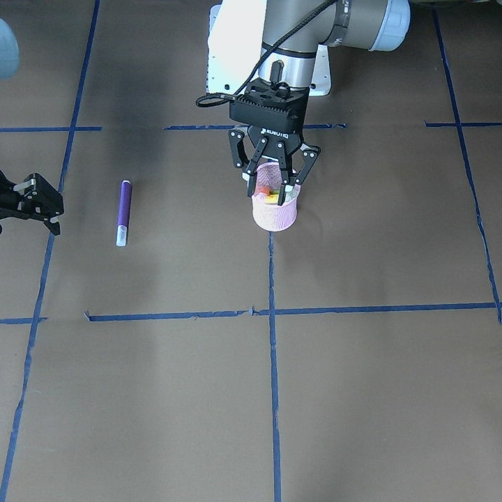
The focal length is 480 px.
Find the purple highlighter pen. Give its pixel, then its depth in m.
(124, 219), 0.882 m
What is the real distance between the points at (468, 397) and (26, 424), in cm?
70.3
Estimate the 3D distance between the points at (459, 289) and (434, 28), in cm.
65.0
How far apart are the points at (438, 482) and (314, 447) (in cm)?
19.4
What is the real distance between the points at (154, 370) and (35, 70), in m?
0.71
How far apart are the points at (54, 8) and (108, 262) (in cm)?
67.4
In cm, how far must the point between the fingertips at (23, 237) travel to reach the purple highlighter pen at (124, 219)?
22.7
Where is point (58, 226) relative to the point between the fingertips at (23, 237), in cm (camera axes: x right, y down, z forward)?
5.2, -1.5, -0.8
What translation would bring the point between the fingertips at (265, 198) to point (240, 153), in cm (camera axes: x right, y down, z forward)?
-3.5, -6.4, -3.7
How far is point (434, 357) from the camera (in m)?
0.81
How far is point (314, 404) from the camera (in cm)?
77.6
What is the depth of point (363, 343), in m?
0.82
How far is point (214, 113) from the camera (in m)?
1.00
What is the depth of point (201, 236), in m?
0.89
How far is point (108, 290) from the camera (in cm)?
83.8
